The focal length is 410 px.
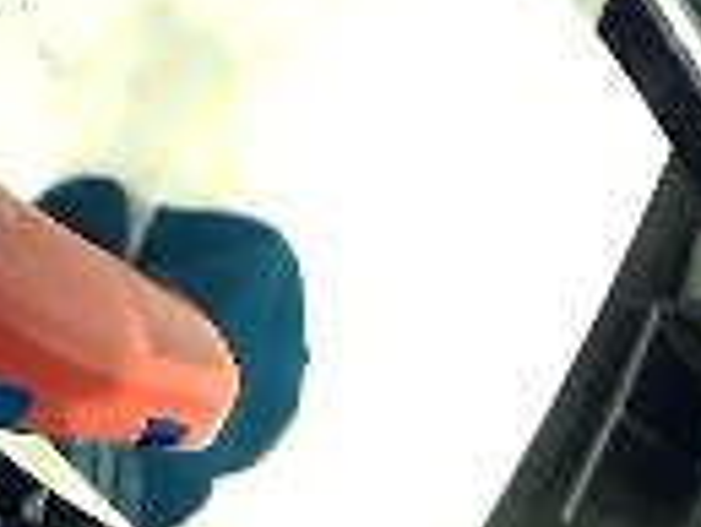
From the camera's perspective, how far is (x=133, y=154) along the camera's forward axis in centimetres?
38.3

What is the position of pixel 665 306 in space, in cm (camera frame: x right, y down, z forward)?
(116.6, 15.5, 124.3)

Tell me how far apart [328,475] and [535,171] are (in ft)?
1.520

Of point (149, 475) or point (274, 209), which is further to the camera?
point (274, 209)

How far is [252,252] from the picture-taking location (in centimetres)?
33.8

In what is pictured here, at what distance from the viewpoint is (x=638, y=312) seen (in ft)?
4.782

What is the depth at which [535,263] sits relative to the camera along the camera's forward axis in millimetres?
515

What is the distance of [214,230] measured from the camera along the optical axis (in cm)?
37.5

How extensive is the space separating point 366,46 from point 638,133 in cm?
50.6

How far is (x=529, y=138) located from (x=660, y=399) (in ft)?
5.494

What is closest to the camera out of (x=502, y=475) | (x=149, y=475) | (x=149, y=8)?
(x=149, y=475)

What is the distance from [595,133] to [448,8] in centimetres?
29.9

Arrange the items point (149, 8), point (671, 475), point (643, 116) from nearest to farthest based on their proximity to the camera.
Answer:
point (149, 8) → point (643, 116) → point (671, 475)

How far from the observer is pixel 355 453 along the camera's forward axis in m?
0.438

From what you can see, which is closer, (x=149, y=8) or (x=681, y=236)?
(x=149, y=8)

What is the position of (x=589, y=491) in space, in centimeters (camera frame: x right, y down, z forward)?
(92.3, 94.7, 133.8)

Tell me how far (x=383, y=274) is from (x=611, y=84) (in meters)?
0.522

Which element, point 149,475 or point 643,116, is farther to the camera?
point 643,116

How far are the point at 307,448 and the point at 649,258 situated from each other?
5.690 feet

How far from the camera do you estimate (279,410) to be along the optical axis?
1.273ft

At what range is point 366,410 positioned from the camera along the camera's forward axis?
0.444 m

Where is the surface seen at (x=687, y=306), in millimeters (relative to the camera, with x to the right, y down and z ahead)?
(1188, 147, 1146)

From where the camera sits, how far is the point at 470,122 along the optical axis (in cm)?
48.9
